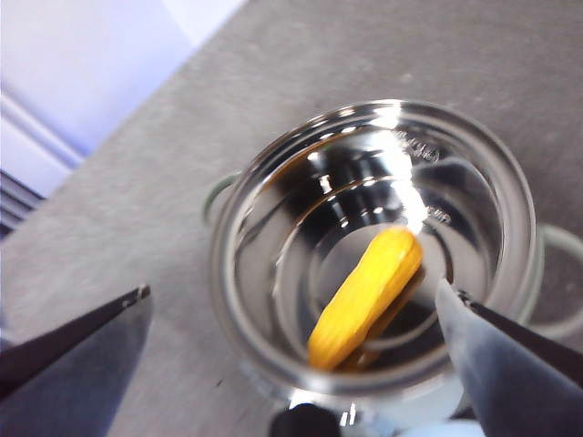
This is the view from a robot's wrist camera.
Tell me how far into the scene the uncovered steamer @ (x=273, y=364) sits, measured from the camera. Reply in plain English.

The picture puts the uncovered steamer @ (x=273, y=364) at a depth of 0.270 m.

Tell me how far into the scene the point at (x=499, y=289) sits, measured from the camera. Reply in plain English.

The picture puts the point at (x=499, y=289) at a depth of 0.245 m.

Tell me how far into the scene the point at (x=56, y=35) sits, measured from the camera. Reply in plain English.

The picture puts the point at (x=56, y=35) at a depth of 1.147 m.

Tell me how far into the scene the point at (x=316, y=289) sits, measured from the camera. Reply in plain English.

The picture puts the point at (x=316, y=289) at a depth of 0.387 m.

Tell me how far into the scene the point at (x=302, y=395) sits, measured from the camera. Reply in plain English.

The picture puts the point at (x=302, y=395) at a depth of 0.253 m.

